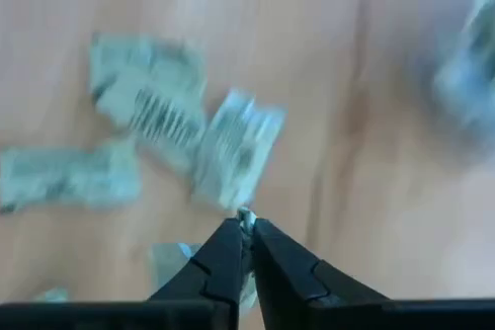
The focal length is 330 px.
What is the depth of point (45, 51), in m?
0.15
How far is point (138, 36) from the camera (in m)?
0.16
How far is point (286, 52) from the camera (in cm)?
17.2
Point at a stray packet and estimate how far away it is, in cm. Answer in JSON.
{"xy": [242, 132], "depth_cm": 15.3}
